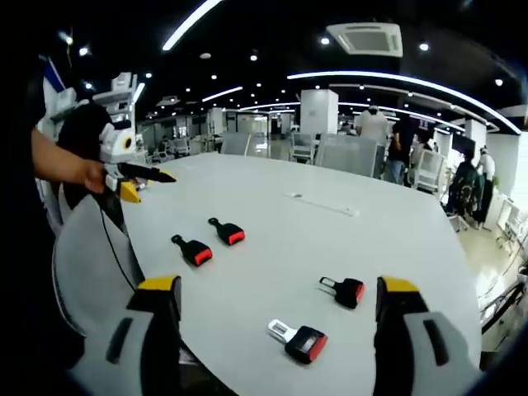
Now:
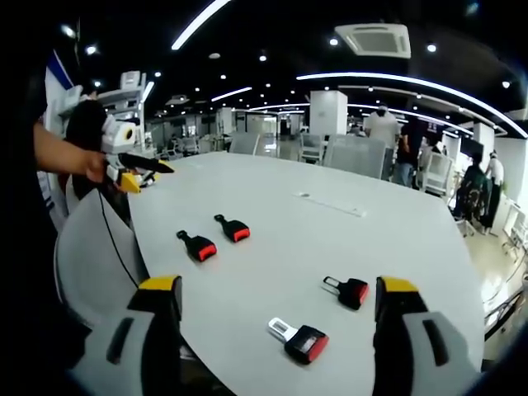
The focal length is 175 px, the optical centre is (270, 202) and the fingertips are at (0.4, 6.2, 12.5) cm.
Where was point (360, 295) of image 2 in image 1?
[356, 295]
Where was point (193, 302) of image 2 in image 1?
[191, 305]
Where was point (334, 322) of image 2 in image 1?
[331, 321]
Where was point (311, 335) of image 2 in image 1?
[310, 335]
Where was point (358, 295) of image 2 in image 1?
[354, 295]
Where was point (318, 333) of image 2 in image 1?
[318, 333]
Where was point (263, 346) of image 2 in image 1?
[262, 347]
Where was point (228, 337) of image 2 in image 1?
[227, 340]
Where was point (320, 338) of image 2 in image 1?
[319, 338]
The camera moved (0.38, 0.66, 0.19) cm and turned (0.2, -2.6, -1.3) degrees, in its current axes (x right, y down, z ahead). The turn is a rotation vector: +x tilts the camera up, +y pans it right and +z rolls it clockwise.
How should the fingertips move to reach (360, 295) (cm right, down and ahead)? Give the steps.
Same point in image 1: (356, 295)
Lens distortion: too large to triangulate
Estimated depth ~ 22.7 cm
Right of the camera ~ 14.5 cm
Down from the camera ~ 15.1 cm
From the fingertips = (right, down, depth) - fingertips = (14.5, 15.1, 22.7) - (0.4, 6.2, 12.5) = (14.1, 8.9, 10.2) cm
Would the fingertips close on that exact spot? no
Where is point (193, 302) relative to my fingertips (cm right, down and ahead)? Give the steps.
Same point in image 1: (191, 305)
Lens distortion: too large to triangulate
Estimated depth ~ 24.4 cm
Right of the camera ~ -13.3 cm
Down from the camera ~ 17.2 cm
From the fingertips = (right, down, depth) - fingertips = (-13.3, 17.2, 24.4) - (0.4, 6.2, 12.5) = (-13.7, 11.0, 11.9) cm
Would the fingertips close on that exact spot? no
